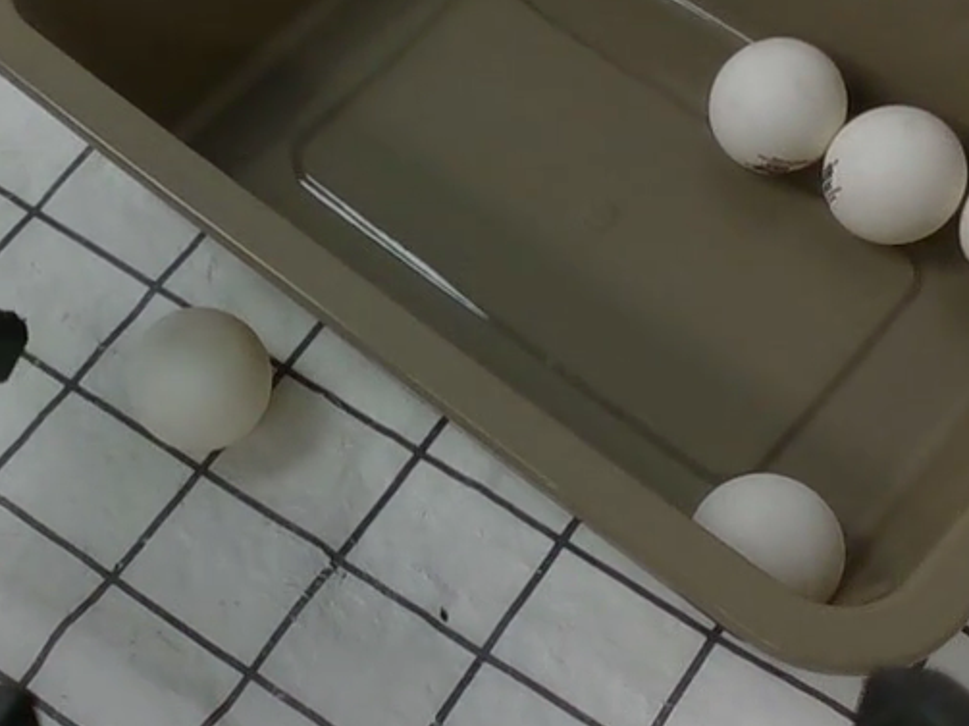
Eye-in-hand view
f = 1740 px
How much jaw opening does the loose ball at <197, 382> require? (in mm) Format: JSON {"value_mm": 41}
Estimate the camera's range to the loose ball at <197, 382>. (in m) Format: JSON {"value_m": 0.474}
